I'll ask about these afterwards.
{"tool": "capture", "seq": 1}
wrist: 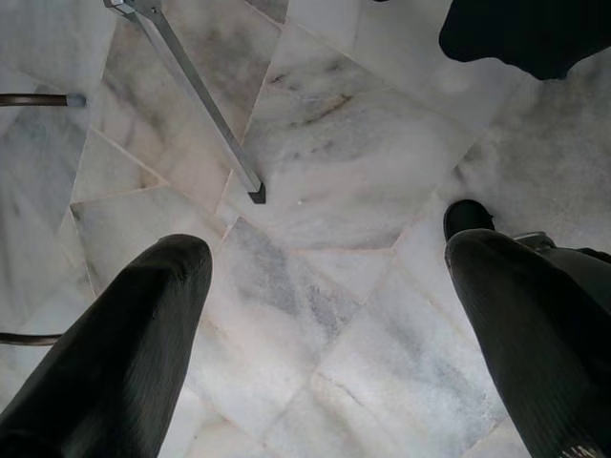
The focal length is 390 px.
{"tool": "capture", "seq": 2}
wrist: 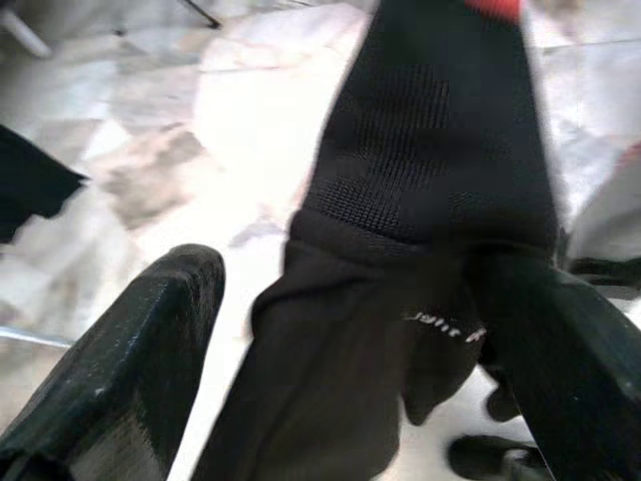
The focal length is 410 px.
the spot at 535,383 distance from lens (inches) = 2.9
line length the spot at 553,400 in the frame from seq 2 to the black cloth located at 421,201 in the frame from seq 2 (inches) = 1.8
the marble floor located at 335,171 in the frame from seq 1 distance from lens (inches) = 24.5
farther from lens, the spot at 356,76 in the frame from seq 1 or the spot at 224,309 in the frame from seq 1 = spot at 224,309 in the frame from seq 1
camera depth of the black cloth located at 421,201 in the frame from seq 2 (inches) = 3.6
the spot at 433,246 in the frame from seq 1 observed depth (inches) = 23.5
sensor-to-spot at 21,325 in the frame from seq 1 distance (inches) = 34.2
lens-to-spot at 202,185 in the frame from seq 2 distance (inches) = 41.6
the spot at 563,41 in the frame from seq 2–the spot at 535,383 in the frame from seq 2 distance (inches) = 46.4
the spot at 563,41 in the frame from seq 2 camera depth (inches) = 38.7
